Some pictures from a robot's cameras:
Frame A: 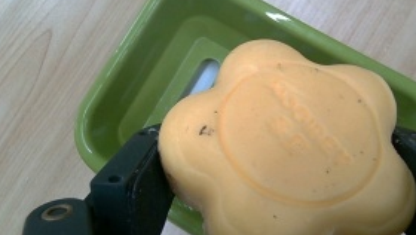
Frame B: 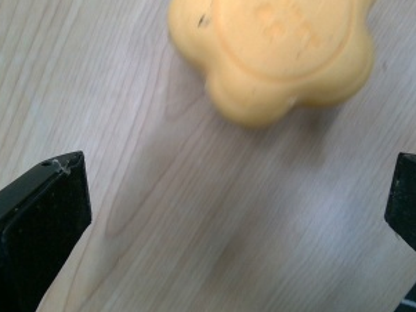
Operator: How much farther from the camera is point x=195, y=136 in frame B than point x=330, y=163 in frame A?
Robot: 6.2 centimetres
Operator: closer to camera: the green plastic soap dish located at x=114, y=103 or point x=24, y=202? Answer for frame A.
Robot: The green plastic soap dish located at x=114, y=103
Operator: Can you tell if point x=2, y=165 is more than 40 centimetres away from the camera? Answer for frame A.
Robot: Nope
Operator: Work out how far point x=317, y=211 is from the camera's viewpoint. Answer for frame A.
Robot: 5.9 centimetres
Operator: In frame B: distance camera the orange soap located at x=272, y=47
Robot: 8.3 centimetres
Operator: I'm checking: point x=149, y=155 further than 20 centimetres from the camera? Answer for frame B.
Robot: Nope
